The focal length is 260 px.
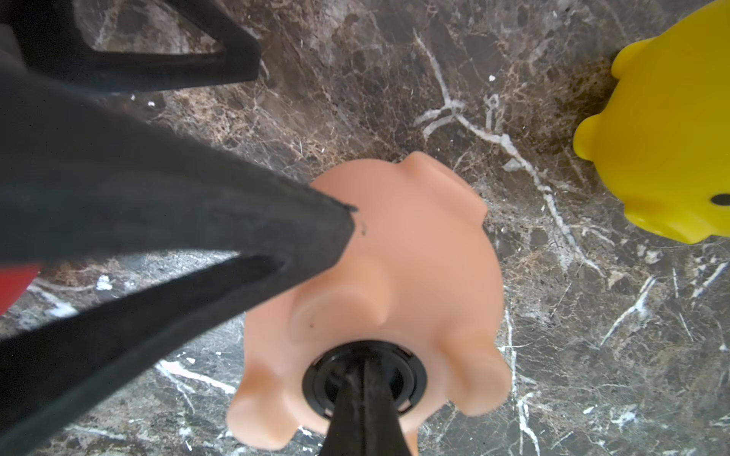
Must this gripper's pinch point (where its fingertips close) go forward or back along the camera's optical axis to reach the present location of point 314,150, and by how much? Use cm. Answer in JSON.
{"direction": "forward", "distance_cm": 6.4}

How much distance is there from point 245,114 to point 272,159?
0.028 meters

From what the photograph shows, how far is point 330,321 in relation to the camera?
73 millimetres

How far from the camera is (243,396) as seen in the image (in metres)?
0.084

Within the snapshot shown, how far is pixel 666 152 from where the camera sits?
0.124 meters

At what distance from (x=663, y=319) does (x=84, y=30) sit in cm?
46.1

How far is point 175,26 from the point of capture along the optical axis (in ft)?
0.445

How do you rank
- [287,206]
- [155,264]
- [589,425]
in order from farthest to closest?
[589,425] → [155,264] → [287,206]

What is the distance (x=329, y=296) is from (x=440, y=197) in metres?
0.051

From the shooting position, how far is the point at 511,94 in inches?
6.59

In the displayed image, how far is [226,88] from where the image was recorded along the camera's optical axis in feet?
0.477

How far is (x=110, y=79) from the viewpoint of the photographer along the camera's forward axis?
96 mm

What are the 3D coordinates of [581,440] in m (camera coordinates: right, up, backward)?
(0.216, -0.198, -0.253)

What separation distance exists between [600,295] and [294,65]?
28.6cm

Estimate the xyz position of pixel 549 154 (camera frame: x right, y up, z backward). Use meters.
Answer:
(0.132, 0.048, -0.180)

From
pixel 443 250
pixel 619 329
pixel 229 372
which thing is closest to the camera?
pixel 443 250

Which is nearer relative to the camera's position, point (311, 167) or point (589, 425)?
point (311, 167)

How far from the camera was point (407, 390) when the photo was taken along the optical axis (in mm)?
90

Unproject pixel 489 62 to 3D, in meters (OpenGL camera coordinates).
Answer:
(0.079, 0.097, -0.161)

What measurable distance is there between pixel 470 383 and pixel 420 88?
0.149 m

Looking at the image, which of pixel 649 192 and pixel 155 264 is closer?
pixel 649 192

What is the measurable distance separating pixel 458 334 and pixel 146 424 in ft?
0.795

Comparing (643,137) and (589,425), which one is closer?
(643,137)

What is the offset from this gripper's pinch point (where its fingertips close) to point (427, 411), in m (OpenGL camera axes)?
(0.024, -0.015, -0.001)

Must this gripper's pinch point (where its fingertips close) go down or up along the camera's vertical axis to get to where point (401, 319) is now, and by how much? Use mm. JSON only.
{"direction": "up", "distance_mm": 24}

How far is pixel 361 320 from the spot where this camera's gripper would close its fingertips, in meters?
0.034

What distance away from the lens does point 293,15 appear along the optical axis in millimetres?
142
